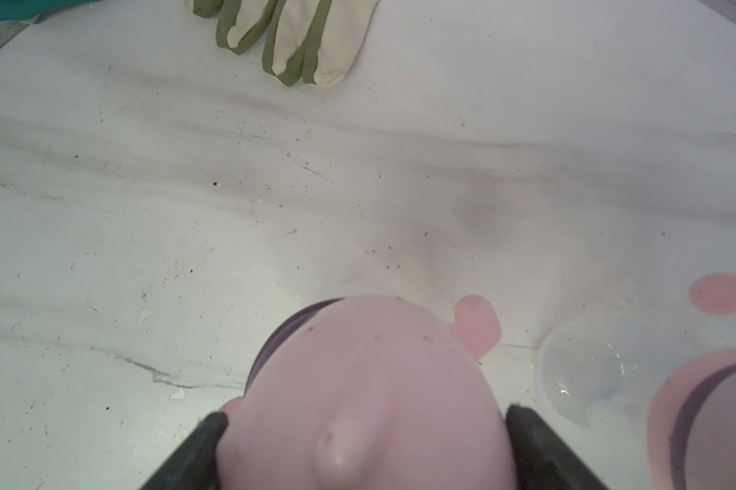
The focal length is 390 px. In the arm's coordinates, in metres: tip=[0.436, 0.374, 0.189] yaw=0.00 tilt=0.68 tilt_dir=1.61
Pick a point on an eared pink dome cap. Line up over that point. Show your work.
Eared pink dome cap: pixel (365, 398)
Going straight down, the gripper lands at: (368, 432)
Error right in the image: about 0.000 m
Error up in the image: about 0.012 m
Image right, in the arm's axes = (cos(yaw), sin(yaw)) = (cos(0.00), sin(0.00)) = (1.000, 0.000)
Image up, in the arm's axes = (-sin(yaw), cos(yaw)) = (0.000, 1.000)
Move = error right * image right + error up * image up = 0.000 * (1.000, 0.000) + 0.012 * (0.000, 1.000) = (0.000, 0.012) m
Goal = tip + move = (0.436, 0.374) + (0.000, 0.012) = (0.436, 0.386) m
Length of the move = sqrt(0.000^2 + 0.012^2) = 0.012 m
Lined up to begin with (within 0.02 m)? 0.012 < 0.02, so yes
